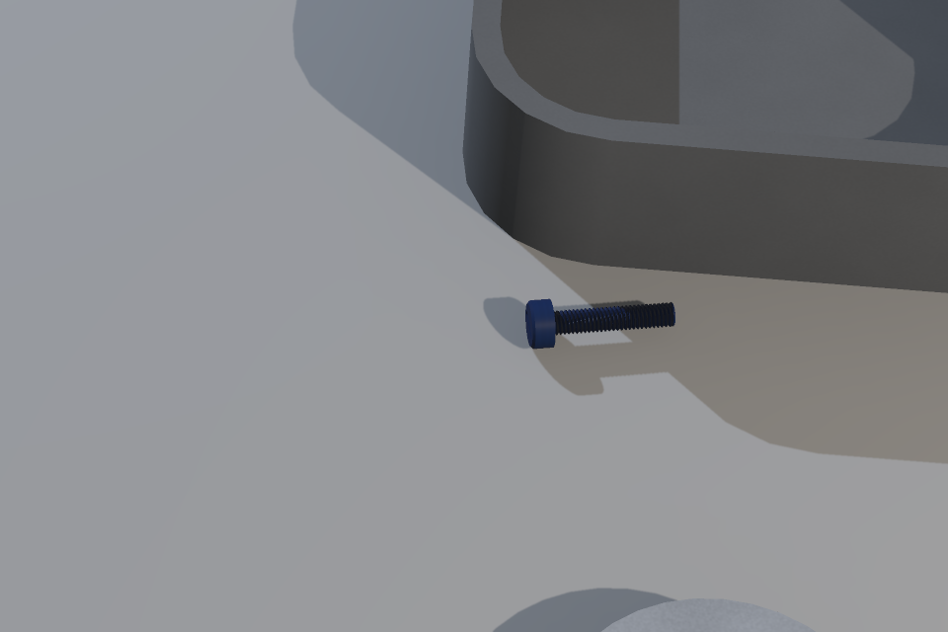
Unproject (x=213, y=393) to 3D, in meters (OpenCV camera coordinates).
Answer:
(-0.059, 0.018, 0.518)

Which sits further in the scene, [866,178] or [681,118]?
[681,118]

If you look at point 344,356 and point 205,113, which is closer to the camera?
point 344,356

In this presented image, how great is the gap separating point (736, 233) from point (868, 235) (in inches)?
1.22

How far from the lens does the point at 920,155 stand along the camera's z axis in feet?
1.696

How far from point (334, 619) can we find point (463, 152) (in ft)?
0.453

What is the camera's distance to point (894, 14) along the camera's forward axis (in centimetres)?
60.6

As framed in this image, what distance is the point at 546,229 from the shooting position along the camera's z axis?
0.543 m

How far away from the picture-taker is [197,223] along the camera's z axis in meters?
0.550

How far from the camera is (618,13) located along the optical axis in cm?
60.0

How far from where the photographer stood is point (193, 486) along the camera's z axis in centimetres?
50.2

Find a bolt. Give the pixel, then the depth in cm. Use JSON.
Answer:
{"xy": [591, 320], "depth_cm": 52.8}

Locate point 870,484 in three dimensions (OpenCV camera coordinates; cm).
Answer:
(8.9, 3.8, 51.2)

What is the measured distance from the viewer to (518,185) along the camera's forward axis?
53.8cm

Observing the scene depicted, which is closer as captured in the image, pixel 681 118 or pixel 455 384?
pixel 455 384

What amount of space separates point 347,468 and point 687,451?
0.077 meters

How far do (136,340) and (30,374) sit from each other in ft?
0.084

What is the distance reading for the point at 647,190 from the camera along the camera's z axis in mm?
527
